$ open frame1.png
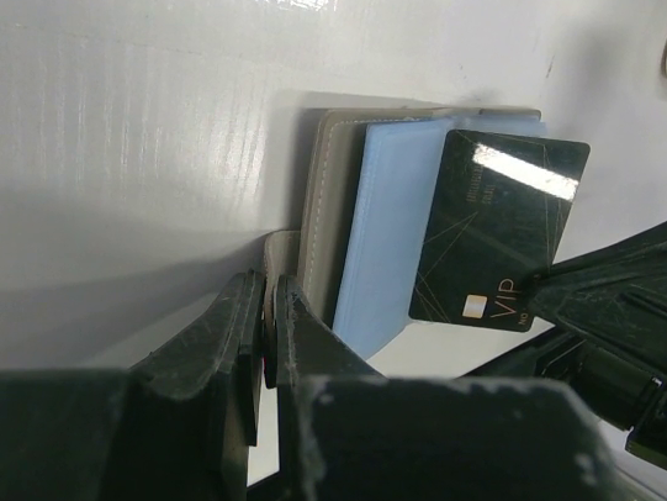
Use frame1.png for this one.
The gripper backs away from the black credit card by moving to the left.
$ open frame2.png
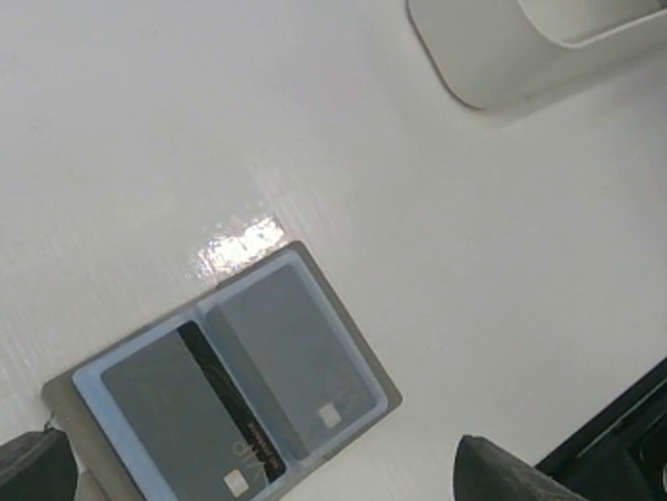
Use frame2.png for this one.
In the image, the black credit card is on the left.
